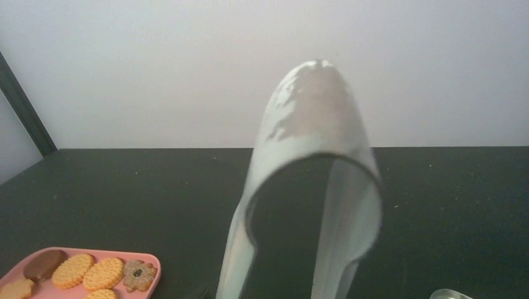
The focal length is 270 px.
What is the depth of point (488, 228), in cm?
34.5
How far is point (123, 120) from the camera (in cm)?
67.0
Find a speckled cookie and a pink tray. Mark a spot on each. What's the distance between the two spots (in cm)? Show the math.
Speckled cookie: at (140, 272), depth ≈ 34.2 cm
Pink tray: at (15, 273), depth ≈ 36.6 cm
Difference across the image ≈ 18.2 cm
Depth difference = 36.6 − 34.2 = 2.4 cm
Straight-line distance = √(difference across the image² + depth difference²) = √(18.2² + 2.4²) = 18.4 cm
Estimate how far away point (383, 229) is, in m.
0.366
